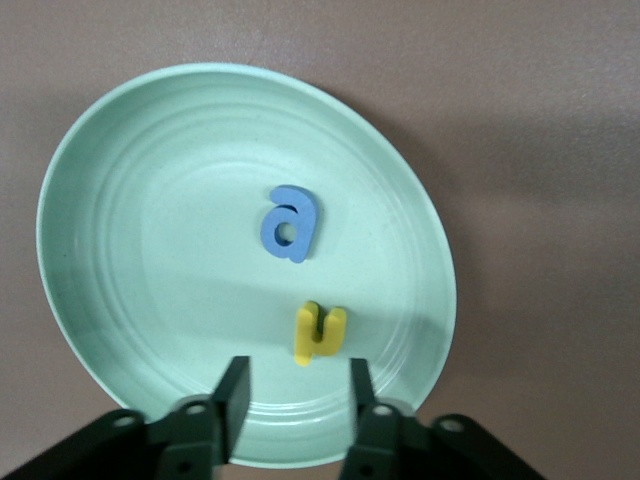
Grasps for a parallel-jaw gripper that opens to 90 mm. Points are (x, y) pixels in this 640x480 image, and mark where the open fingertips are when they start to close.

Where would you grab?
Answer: [[246, 207], [339, 236]]

